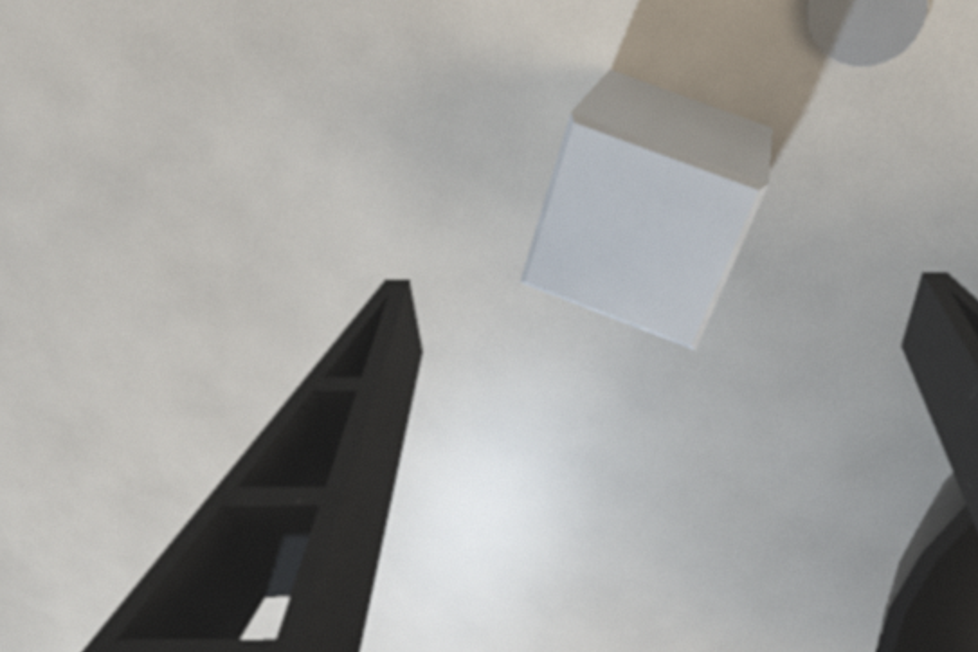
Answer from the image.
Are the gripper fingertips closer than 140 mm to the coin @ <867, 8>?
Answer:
yes
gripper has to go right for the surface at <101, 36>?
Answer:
no
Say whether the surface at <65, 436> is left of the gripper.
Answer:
yes
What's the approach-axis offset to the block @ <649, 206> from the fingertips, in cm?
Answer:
3.5 cm
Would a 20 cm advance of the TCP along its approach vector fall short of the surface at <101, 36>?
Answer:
no
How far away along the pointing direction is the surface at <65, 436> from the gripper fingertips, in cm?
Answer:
9.1 cm
